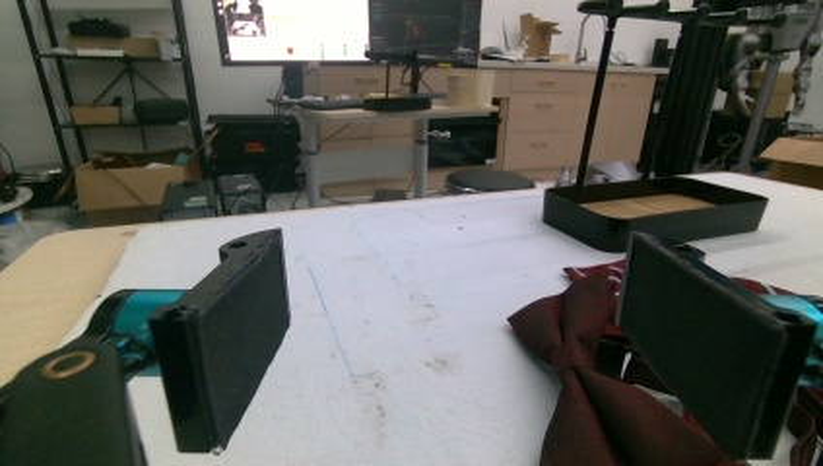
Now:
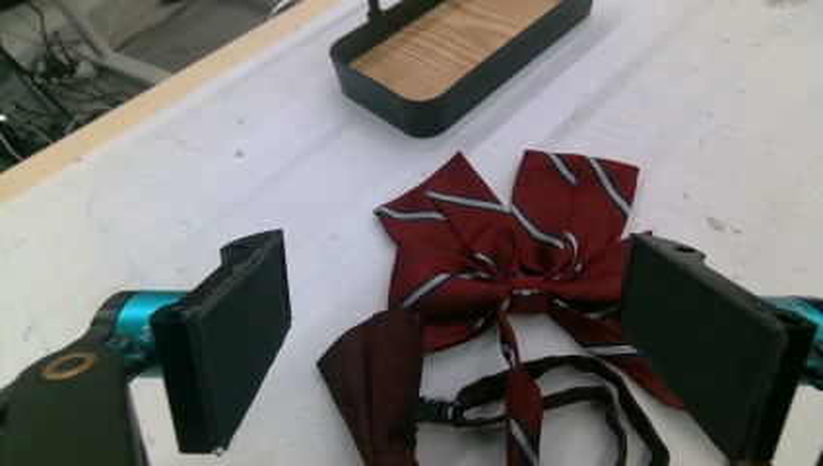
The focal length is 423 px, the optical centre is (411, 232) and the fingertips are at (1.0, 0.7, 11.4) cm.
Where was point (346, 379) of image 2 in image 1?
[539, 317]
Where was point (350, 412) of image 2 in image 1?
[540, 332]
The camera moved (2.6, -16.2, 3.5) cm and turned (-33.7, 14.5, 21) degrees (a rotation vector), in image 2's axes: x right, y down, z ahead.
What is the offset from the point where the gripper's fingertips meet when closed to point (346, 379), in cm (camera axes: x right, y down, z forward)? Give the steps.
Same point in image 1: (539, 317)
Lens distortion: small
Corrected for the turn = (539, 317) rotated by (33.7, -14.5, -21) degrees = (408, 29)
Shift in y = 29 - 379 = -350 px
Pixels from centre = 29 - 232 = -203 px
Depth = (focal length * move down - pixels from centre * move ahead) / shift = (423 * (-16.2) - (-203) * 3.5) / (-350) = (-6852.6 - (-710.5)) / (-350) = -6142.1 / (-350) = 17.5 cm
Right of the camera = (x - centre x) * depth / focal length = (346 - 411) * 17.5 / 423 = -2.7 cm
Down from the camera = (y - centre y) * depth / focal length = (379 - 232) * 17.5 / 423 = 6.1 cm
From the fingertips = (right, down, depth) - fingertips = (-2.7, 6.1, 17.5) - (1.0, 0.7, 11.4) = (-3.7, 5.4, 6.1) cm
Between the fingers? no
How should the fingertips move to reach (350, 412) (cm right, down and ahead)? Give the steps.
Same point in image 1: (540, 332)
Lens distortion: small
Corrected for the turn = (540, 332) rotated by (33.7, -14.5, -21) degrees = (413, 45)
Shift in y = 45 - 412 = -367 px
Pixels from centre = 45 - 232 = -187 px
Depth = (focal length * move down - pixels from centre * move ahead) / shift = (423 * (-16.2) - (-187) * 3.5) / (-367) = (-6852.6 - (-654.5)) / (-367) = -6198.1 / (-367) = 16.9 cm
Right of the camera = (x - centre x) * depth / focal length = (350 - 411) * 16.9 / 423 = -2.4 cm
Down from the camera = (y - centre y) * depth / focal length = (412 - 232) * 16.9 / 423 = 7.2 cm
From the fingertips = (right, down, depth) - fingertips = (-2.4, 7.2, 16.9) - (1.0, 0.7, 11.4) = (-3.4, 6.5, 5.5) cm
Between the fingers? no
